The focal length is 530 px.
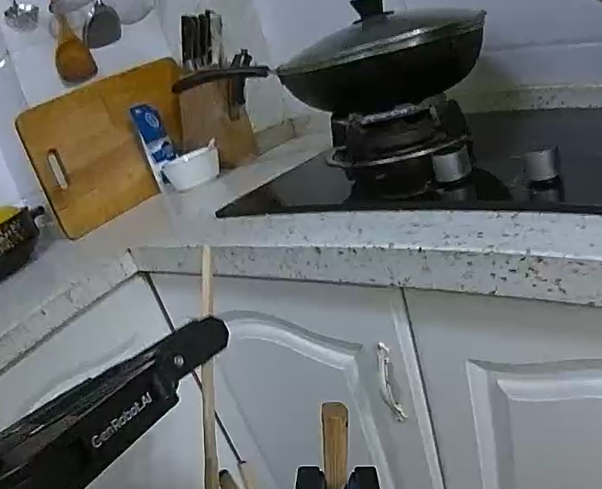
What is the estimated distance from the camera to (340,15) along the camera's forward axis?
1.029 metres

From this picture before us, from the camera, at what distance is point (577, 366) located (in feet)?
1.342

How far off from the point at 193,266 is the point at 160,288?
0.504ft

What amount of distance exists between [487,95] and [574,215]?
1.885 feet

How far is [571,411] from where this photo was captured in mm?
427

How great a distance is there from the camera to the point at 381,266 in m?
0.469

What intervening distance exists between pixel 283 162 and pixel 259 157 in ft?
0.496

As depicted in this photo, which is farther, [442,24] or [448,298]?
[442,24]

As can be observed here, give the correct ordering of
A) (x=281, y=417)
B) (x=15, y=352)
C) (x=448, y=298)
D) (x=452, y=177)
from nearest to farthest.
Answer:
1. (x=448, y=298)
2. (x=452, y=177)
3. (x=15, y=352)
4. (x=281, y=417)

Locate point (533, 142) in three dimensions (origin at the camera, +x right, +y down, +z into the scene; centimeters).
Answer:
(29.0, -14.0, 62.2)

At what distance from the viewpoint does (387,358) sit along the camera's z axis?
0.544 meters

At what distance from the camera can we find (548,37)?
796mm

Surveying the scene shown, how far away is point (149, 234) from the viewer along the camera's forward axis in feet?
2.567

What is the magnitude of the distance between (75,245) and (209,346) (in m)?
0.780

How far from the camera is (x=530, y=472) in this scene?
0.492 meters

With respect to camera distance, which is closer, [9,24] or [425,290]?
[425,290]

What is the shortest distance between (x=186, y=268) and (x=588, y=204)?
48.4 cm

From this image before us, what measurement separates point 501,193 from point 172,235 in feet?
1.483

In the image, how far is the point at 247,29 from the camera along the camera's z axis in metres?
1.127

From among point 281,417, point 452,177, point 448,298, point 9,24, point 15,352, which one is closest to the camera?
point 448,298

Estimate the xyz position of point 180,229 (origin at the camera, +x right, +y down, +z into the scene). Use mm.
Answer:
(-171, -24, 742)

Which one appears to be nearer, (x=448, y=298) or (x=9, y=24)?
(x=448, y=298)

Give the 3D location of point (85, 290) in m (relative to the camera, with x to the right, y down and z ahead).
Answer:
(-0.303, 0.055, 0.703)
